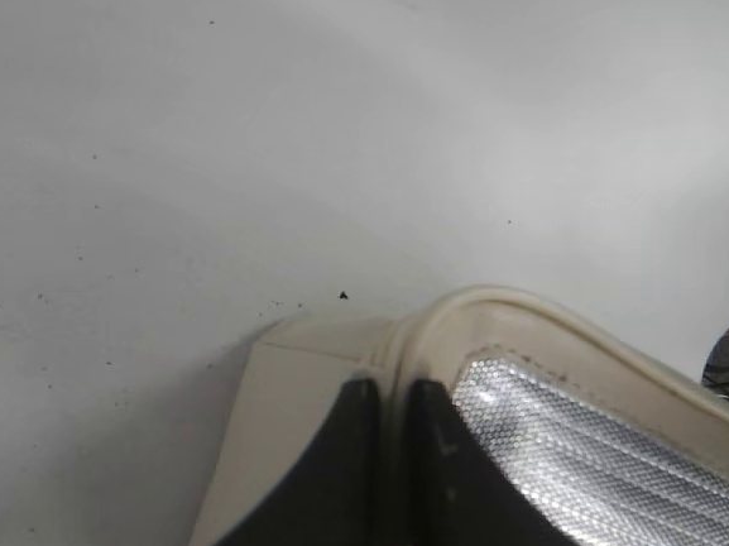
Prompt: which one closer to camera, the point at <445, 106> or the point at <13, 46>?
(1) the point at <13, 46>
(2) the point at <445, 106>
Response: 1

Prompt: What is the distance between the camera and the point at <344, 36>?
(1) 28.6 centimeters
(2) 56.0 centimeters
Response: 1

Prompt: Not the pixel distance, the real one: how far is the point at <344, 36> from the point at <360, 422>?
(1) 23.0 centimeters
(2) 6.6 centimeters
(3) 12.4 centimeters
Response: 1

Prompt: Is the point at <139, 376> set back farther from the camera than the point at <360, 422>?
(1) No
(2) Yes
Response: 2

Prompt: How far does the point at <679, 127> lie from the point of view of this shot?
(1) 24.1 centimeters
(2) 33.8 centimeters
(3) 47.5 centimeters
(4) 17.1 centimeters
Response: 2

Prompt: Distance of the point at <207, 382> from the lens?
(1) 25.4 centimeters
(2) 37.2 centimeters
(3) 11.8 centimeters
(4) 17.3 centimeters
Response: 1

